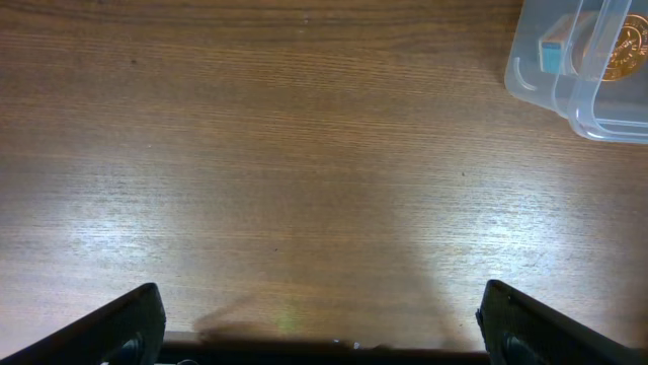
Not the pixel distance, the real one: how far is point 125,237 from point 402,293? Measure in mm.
275 mm

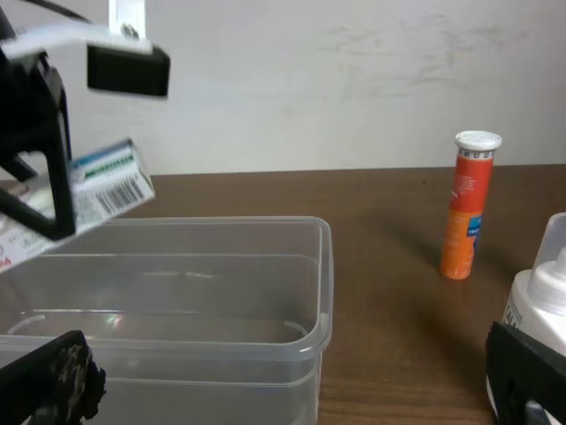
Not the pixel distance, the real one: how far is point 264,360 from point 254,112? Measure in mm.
478 mm

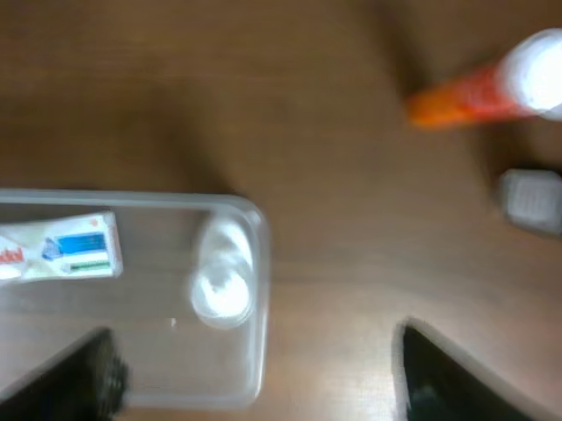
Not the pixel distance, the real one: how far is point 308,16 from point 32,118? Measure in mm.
239 mm

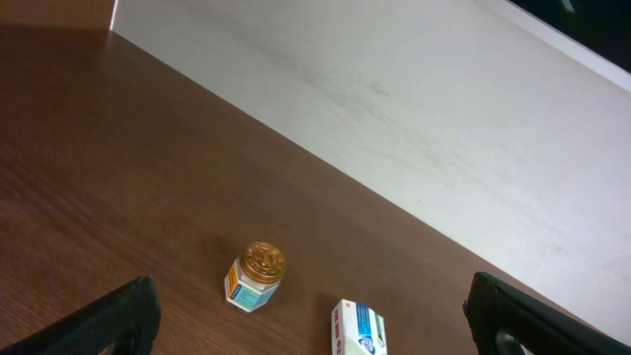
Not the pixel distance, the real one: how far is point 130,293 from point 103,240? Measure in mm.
230 mm

